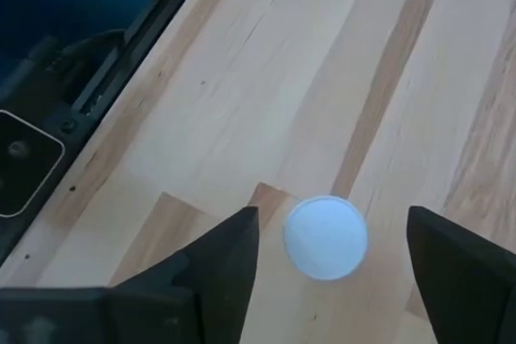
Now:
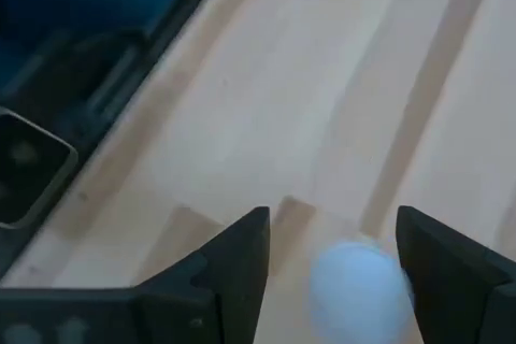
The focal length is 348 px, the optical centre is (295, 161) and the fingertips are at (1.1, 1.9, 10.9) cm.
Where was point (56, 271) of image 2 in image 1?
[49, 257]
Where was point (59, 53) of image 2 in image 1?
[49, 56]
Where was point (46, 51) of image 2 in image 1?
[36, 53]
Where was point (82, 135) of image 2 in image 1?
[70, 133]
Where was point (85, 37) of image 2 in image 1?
[72, 39]
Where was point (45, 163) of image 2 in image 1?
[39, 159]
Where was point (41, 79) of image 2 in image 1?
[33, 81]
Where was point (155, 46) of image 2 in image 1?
[137, 48]
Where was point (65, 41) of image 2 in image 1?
[54, 45]
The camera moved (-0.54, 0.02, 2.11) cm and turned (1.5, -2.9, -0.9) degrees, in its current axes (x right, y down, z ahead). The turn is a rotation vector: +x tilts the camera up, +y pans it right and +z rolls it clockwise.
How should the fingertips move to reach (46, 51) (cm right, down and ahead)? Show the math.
Same point in image 1: (36, 53)
Lens distortion: small
Without the rotation = (36, 53) rotated by (-1.5, 2.9, 0.9) degrees = (66, 63)
Disparity in x = 66 - 46 = 20 px
Pixels from centre = 66 - 295 = -229 px
Depth = (focal length * move right - pixels from centre * move ahead) / disparity = (348 * (-0.54) - (-229) * 2.11) / 20 = (-187.92 - (-483.19)) / 20 = 295.27 / 20 = 14.8 cm
Right of the camera ~ -10.7 cm
Down from the camera ~ -4.8 cm
Offset = (right, down, depth) - fingertips = (-10.7, -4.8, 14.8) - (1.1, 1.9, 10.9) = (-11.8, -6.7, 3.9) cm
Between the fingers? no
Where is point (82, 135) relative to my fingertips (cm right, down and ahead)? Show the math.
Same point in image 1: (70, 133)
Lens distortion: small
Without the rotation = (70, 133) rotated by (-1.5, 2.9, 0.9) degrees = (95, 140)
Disparity in x = 95 - 82 = 13 px
Pixels from centre = 95 - 295 = -200 px
Depth = (focal length * move right - pixels from centre * move ahead) / disparity = (348 * (-0.54) - (-200) * 2.11) / 13 = (-187.92 - (-422)) / 13 = 234.08 / 13 = 18.0 cm
Right of the camera = (x - centre x) * depth / focal length = (82 - 295) * 18.0 / 348 = -11.0 cm
Down from the camera = (y - centre y) * depth / focal length = (135 - 161) * 18.0 / 348 = -1.3 cm
Offset = (right, down, depth) - fingertips = (-11.0, -1.3, 18.0) - (1.1, 1.9, 10.9) = (-12.1, -3.2, 7.1) cm
Between the fingers? no
